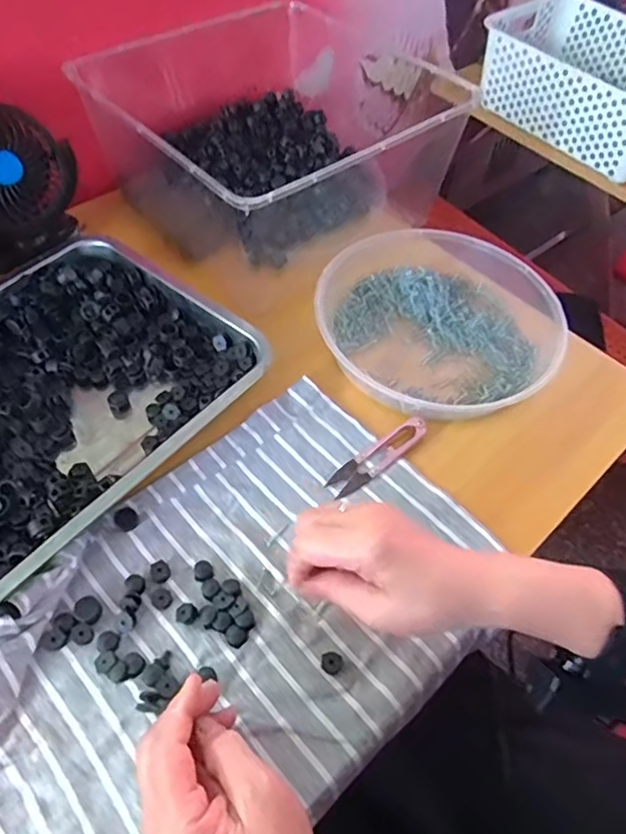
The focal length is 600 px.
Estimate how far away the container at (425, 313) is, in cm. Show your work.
Opposite edges: (317, 324), (568, 324)
Actual size ≈ 23.7 cm
Size in pixels = 568 - 317 = 251 px
Depth = focal length * actual size / size in pixels = 600 * 23.7 / 251 = 56.7 cm
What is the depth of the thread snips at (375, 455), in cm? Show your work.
Opposite edges: (326, 489), (425, 422)
Actual size ≈ 9.9 cm
Size in pixels = sqrt((425 - 326)^2 + (489 - 422)^2) = 120 px
Depth = focal length * actual size / size in pixels = 600 * 9.9 / 120 = 49.5 cm
